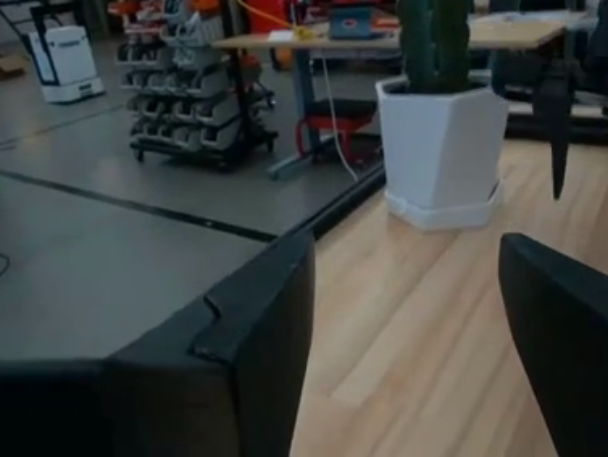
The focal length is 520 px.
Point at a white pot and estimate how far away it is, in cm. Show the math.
Pixel: (442, 128)
Opposite edges: (384, 154), (499, 154)
Span in the image = 499 - 384 = 115 px
Actual span ≈ 11.5 cm
Distance from the camera = focal length × actual span / span in the image = 520 × 11.5 / 115 = 52.0 cm
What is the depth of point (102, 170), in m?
3.601
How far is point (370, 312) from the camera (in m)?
0.424
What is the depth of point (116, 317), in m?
1.974
